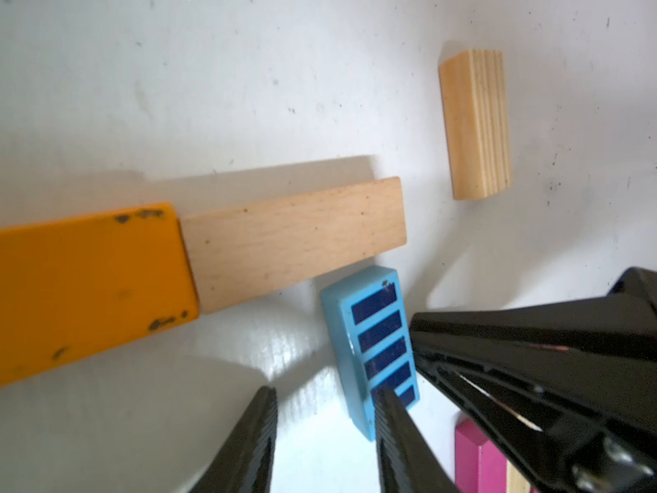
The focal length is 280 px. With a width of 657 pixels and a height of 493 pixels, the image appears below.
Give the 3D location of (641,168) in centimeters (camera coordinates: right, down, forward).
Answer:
(32.1, -7.5, 28.2)

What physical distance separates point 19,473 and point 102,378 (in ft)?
0.079

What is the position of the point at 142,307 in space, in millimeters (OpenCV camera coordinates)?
(-44, 14, 65)

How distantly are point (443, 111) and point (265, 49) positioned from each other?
8.5 centimetres

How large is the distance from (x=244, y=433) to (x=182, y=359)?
1.08 inches

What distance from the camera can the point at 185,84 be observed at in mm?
75

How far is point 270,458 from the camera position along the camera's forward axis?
8.6cm

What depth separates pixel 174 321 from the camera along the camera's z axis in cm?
6.9

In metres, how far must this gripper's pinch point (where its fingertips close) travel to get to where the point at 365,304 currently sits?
0.034

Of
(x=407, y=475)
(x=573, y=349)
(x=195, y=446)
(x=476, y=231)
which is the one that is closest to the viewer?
(x=407, y=475)

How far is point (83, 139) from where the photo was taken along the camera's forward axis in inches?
2.59

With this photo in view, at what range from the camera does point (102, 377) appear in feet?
0.237

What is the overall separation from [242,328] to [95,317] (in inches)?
1.52

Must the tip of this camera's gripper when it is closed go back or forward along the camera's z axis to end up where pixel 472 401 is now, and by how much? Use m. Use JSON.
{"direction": "forward", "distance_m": 0.025}

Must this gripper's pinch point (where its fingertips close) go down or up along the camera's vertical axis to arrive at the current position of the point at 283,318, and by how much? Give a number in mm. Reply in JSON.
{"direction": "up", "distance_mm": 27}

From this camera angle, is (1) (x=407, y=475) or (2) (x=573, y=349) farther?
(2) (x=573, y=349)

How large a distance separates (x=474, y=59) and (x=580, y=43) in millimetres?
153

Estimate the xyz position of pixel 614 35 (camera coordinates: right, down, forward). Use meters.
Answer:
(0.232, -0.160, 0.222)

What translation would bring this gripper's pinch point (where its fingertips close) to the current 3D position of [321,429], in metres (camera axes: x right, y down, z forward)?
(-0.003, 0.017, 0.013)

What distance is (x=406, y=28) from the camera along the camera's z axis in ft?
0.366

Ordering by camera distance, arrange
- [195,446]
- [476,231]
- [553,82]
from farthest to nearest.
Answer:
[553,82] > [476,231] > [195,446]

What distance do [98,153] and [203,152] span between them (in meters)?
0.024

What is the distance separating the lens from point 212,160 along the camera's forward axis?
0.080 metres

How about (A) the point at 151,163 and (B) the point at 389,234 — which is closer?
(A) the point at 151,163

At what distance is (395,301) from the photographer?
105 millimetres

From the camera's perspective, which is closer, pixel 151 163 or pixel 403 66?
pixel 151 163

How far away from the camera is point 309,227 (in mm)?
84
